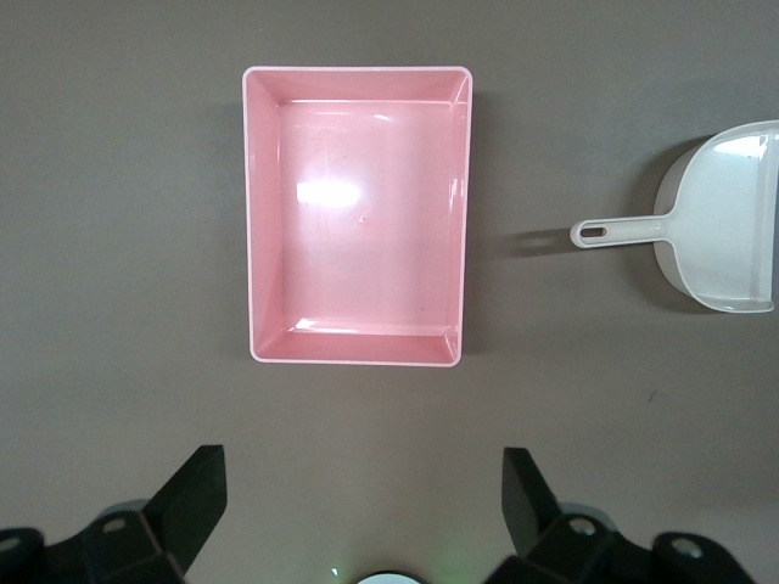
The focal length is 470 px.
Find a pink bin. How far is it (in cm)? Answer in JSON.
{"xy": [358, 151], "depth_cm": 59.6}
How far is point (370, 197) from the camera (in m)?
0.604
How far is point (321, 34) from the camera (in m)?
0.578
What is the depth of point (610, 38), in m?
0.572
